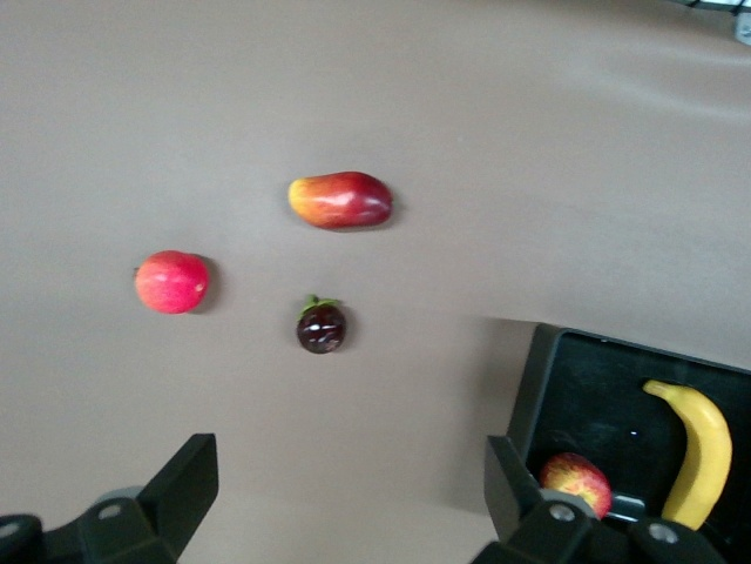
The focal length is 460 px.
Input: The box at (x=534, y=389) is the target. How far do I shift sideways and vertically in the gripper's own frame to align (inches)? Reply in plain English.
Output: In the gripper's own frame, pointing the fingers straight at the box at (x=534, y=389) calls for a shift of 7.0 inches to the right and 3.0 inches down.
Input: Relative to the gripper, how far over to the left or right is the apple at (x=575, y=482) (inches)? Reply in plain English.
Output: To be in line with the apple at (x=575, y=482), the fingertips should slide 9.0 inches to the right.
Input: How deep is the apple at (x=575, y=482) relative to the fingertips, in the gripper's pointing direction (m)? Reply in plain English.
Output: The remaining forward travel before the fingers are even with the apple at (x=575, y=482) is 0.327 metres.
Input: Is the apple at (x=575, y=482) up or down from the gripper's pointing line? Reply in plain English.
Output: In the gripper frame, pointing straight at the apple at (x=575, y=482) requires the gripper to move down.
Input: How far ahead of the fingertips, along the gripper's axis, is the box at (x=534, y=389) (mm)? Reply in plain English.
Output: Measured along the approach axis, the fingertips are short of the box at (x=534, y=389) by 319 millimetres.
